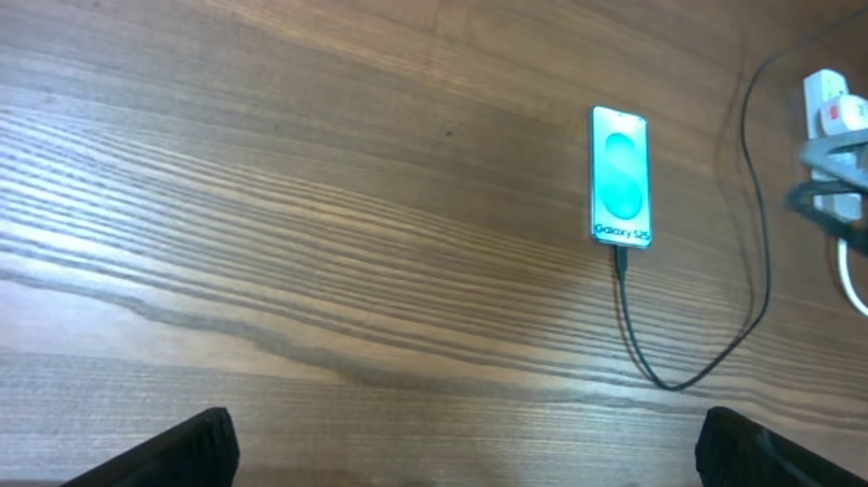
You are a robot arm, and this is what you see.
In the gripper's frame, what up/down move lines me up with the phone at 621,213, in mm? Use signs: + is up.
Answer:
-90
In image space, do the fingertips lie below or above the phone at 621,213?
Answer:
below
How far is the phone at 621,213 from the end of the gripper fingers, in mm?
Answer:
417
